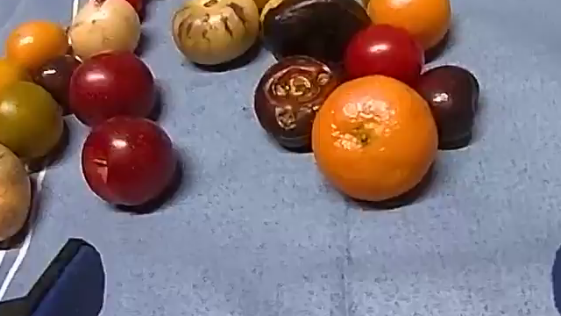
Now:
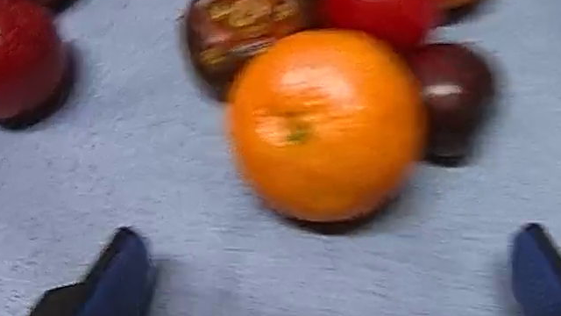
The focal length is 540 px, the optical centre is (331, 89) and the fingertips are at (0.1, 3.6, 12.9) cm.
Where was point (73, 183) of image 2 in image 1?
[211, 228]
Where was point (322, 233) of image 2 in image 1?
[392, 207]
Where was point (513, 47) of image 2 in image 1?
[481, 59]
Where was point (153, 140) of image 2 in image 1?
[259, 187]
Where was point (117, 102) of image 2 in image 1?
[222, 172]
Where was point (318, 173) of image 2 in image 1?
[384, 157]
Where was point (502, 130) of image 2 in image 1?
[489, 114]
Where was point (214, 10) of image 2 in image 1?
[277, 90]
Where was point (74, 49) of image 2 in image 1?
[176, 147]
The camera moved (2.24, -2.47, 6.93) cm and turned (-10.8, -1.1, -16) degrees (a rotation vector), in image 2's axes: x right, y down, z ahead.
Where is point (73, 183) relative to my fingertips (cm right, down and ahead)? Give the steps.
In image 1: (211, 228)
Lens distortion: too large to triangulate
Depth by eye ≈ 13.9 cm
Right of the camera ≈ -7.3 cm
Down from the camera ≈ 2.6 cm
Offset = (right, down, depth) - fingertips = (-7.3, 2.6, 13.9) - (0.1, 3.6, 12.9) = (-7.4, -1.0, 1.0) cm
Would closing now pinch that exact spot? no
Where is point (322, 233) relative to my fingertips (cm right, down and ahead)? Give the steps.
In image 1: (392, 207)
Lens distortion: small
Without the rotation = (392, 207) rotated by (10.8, 1.1, 16) degrees = (381, 118)
Disparity in y = 118 - 233 = -115 px
Pixels from centre = 118 - 89 = 29 px
Depth = (focal length × move down - pixels from centre × move ahead) / disparity = (540 × (-2.47) - 29 × 6.93) / (-115) = (-1333.8 - 200.97) / (-115) = -1534.77 / (-115) = 13.3 cm
Right of the camera = (x - centre x) × depth / focal length = (322 - 331) × 13.3 / 540 = -0.2 cm
Down from the camera = (y - centre y) × depth / focal length = (233 - 89) × 13.3 / 540 = 3.5 cm
Offset = (right, down, depth) - fingertips = (-0.2, 3.5, 13.3) - (0.1, 3.6, 12.9) = (-0.3, -0.1, 0.4) cm
Would closing now pinch that exact spot? yes
